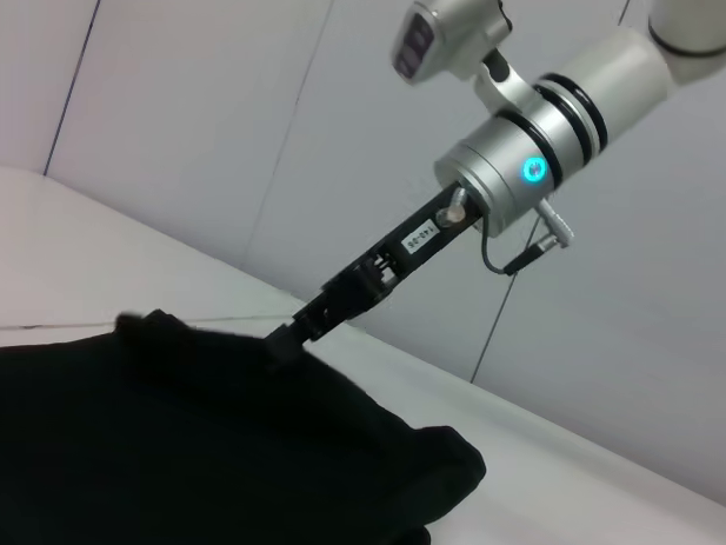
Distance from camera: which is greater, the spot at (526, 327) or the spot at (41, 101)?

spot at (41, 101)

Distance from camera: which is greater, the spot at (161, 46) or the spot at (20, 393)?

spot at (161, 46)

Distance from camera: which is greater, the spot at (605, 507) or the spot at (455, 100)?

spot at (455, 100)

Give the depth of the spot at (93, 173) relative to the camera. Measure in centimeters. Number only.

111.8

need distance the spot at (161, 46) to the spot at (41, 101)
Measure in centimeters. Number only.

20.5

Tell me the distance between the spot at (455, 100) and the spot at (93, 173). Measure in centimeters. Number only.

57.8

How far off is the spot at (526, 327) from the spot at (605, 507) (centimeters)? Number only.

29.9

